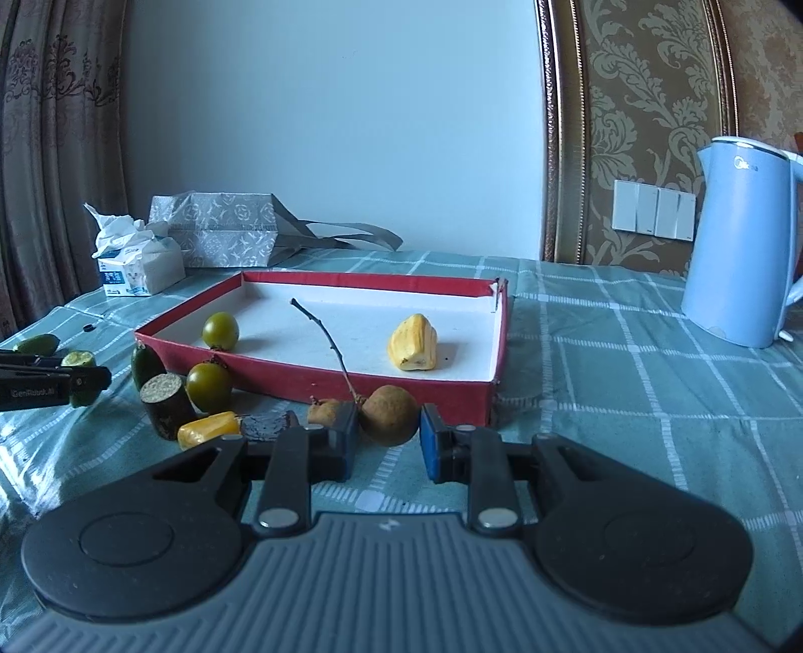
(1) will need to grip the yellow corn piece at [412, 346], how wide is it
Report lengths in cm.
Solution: 3.9
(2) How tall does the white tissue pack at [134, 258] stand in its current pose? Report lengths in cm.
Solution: 11.7
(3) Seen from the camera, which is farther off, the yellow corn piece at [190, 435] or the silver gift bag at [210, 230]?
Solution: silver gift bag
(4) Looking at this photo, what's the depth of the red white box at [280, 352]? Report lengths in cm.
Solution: 32.3
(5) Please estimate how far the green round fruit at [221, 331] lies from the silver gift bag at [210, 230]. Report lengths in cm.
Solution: 34.7
